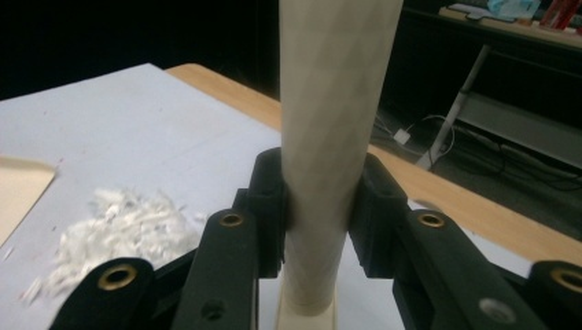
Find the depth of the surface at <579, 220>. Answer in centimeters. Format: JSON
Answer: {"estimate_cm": 132.6}
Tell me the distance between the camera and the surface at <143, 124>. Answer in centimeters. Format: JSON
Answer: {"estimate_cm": 40.6}
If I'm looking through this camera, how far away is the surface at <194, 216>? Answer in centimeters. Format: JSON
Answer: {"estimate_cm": 29.3}
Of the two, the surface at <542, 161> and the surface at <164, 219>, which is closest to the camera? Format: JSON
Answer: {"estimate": "surface at <164, 219>"}
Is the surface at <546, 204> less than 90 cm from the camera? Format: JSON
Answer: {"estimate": false}
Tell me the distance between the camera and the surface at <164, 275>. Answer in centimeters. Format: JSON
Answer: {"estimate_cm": 6.6}
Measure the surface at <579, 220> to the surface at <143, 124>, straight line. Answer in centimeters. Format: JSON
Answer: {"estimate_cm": 178.4}
